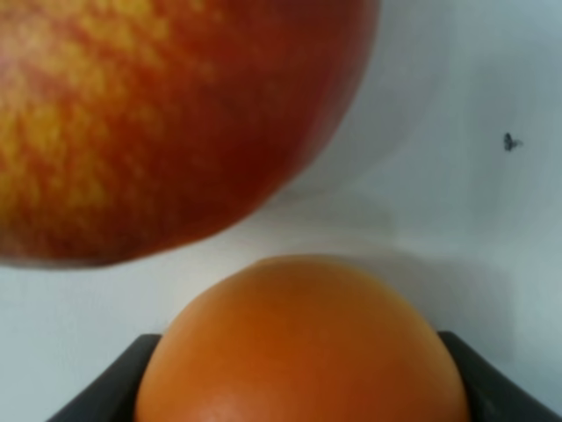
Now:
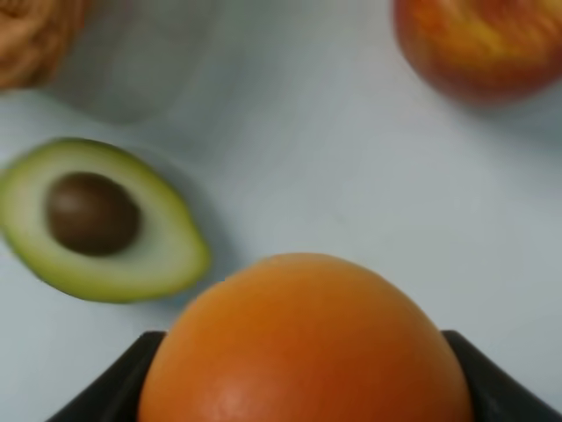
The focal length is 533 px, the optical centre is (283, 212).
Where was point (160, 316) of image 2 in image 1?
out of view
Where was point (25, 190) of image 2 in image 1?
out of view
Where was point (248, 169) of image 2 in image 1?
out of view
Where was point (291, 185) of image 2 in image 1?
out of view
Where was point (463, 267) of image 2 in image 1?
out of view
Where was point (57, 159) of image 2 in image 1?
out of view
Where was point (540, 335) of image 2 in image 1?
out of view
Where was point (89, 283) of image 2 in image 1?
out of view
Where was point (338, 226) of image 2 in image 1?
out of view
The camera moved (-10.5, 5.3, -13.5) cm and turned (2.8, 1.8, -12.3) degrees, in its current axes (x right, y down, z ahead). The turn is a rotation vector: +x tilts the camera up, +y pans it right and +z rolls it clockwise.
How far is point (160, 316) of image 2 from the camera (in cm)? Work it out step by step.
In image 1: out of view, so can't triangulate
Depth ~ 27.8 cm
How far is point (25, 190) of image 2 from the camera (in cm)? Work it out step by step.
In image 1: out of view, so can't triangulate
Depth ~ 23.2 cm
